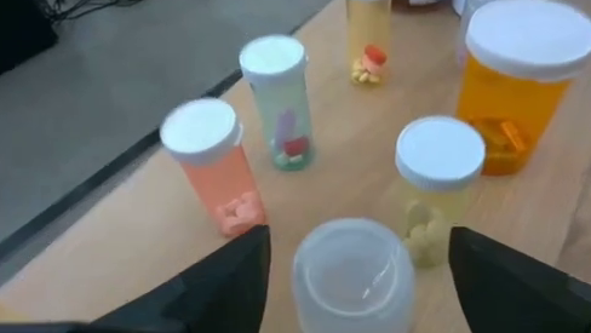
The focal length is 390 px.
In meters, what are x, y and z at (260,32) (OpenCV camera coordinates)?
(-0.175, -0.705, 2.090)

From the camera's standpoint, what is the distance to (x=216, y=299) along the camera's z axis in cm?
6.9

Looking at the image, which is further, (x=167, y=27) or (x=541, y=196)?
(x=167, y=27)

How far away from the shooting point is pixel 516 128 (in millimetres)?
166

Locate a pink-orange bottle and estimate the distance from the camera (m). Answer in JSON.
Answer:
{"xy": [212, 165], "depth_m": 0.143}

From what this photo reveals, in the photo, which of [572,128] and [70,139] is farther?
[70,139]

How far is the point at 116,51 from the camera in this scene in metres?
2.16

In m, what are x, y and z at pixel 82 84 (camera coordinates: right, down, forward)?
(-1.034, -0.403, 2.001)

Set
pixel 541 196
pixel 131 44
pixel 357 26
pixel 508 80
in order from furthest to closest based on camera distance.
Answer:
pixel 131 44
pixel 357 26
pixel 541 196
pixel 508 80

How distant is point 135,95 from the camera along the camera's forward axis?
188.7 cm

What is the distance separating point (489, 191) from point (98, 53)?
2.37 meters

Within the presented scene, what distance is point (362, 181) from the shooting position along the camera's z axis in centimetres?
19.0

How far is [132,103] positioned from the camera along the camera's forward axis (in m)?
1.85

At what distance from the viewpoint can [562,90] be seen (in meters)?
0.15

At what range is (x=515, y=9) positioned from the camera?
0.15 metres

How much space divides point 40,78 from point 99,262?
2.30 m

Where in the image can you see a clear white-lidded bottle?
(351,286)

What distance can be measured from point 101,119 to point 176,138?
1.87m

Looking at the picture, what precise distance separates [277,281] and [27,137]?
2.01 metres
